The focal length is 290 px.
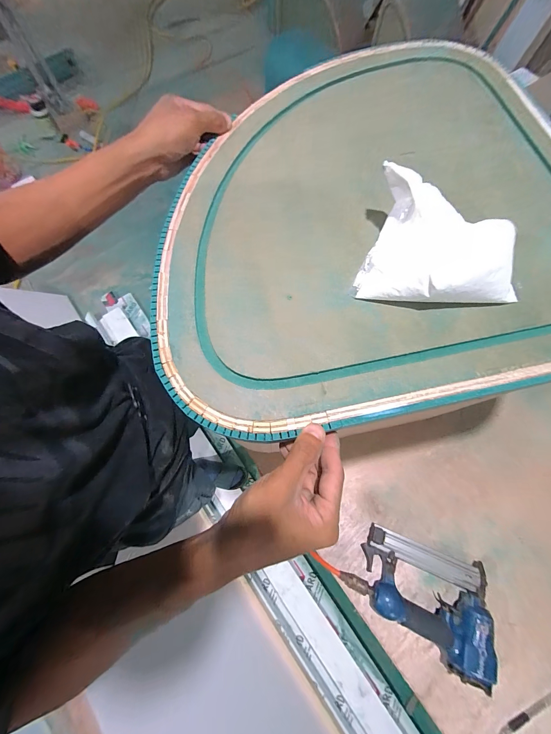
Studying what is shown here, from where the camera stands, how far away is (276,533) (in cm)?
21.3

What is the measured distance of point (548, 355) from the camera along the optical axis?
0.293 m

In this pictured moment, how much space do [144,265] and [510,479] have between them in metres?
1.882

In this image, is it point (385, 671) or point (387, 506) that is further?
point (385, 671)

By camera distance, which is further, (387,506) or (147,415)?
(387,506)

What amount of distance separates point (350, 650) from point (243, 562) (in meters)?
1.362

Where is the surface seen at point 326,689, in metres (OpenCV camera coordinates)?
(0.190, 1.203, 1.072)

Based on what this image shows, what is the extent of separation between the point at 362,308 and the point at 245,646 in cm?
143.5

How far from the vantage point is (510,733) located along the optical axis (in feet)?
1.523

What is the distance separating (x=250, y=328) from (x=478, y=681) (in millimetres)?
652

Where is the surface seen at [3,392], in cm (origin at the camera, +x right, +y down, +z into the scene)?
(-19.4, 1.8, 20.5)

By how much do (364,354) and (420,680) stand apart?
601mm

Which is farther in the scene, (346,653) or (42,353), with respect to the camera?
(346,653)

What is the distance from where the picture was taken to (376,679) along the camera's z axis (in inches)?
43.12

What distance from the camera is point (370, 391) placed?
0.911 ft

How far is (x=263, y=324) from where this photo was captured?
300 mm

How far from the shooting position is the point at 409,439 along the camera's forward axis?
623 millimetres

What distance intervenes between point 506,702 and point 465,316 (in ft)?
2.157

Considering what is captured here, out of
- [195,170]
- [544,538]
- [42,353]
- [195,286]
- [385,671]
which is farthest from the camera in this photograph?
[385,671]

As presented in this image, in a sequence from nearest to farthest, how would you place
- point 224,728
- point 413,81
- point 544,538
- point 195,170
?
1. point 195,170
2. point 413,81
3. point 544,538
4. point 224,728

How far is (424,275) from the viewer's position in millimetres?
279

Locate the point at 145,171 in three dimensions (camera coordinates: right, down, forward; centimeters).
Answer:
(-16.3, -24.4, 36.1)

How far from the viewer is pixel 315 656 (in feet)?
3.611
